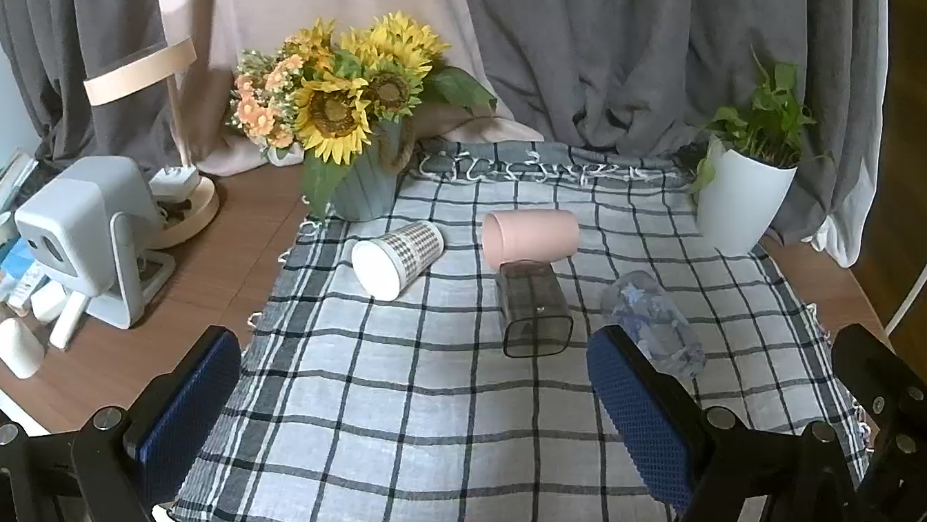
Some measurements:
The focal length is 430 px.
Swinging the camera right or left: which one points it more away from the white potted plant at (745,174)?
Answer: Left
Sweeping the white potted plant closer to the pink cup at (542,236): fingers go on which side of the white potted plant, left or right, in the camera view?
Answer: Right
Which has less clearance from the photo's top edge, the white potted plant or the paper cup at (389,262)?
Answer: The white potted plant
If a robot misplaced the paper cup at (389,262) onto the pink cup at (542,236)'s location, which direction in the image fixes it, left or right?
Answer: Left
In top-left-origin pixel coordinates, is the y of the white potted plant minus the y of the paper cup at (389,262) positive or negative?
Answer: Negative
